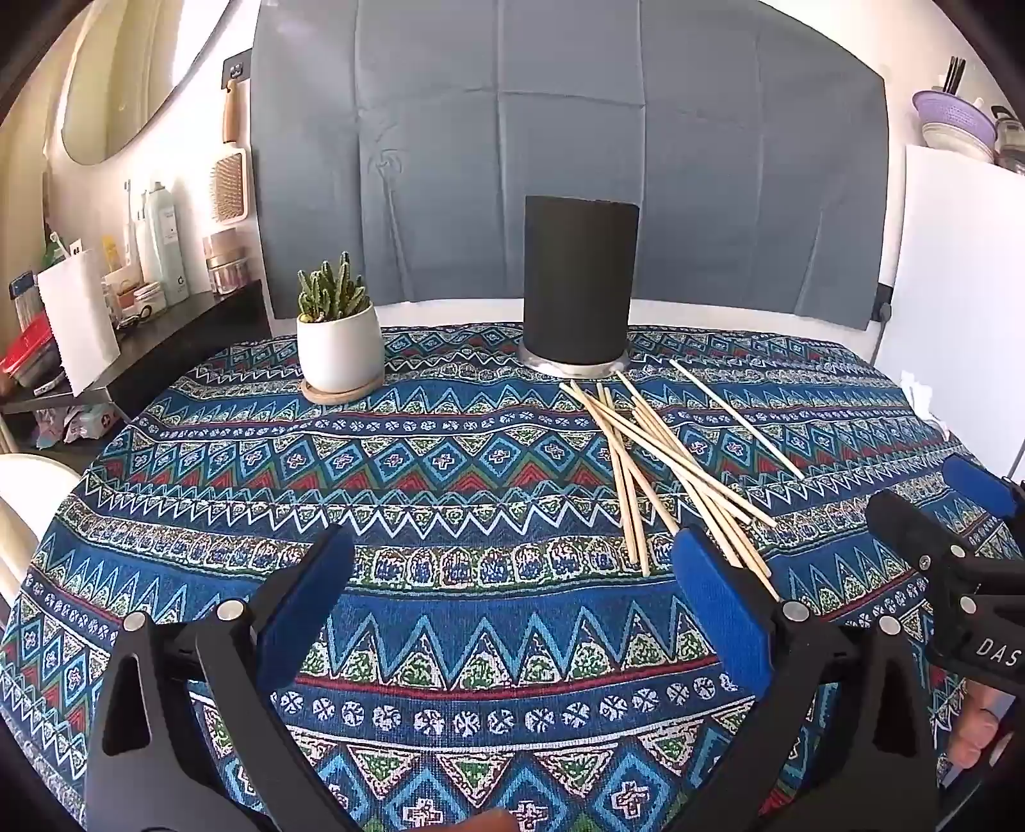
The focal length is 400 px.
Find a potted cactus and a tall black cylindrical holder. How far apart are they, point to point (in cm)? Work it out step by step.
Potted cactus: at (336, 330), depth ≈ 28.8 cm
Tall black cylindrical holder: at (578, 244), depth ≈ 30.4 cm
Offset across the image ≈ 20.9 cm
Depth offset = 30.4 - 28.8 = 1.6 cm
Total distance = √(offset across the image² + depth offset²) = √(20.9² + 1.6²) = 21.0 cm
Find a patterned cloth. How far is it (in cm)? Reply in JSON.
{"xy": [496, 656], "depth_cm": 14.6}
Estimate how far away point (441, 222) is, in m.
0.498
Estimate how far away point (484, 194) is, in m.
0.479
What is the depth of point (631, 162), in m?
0.455
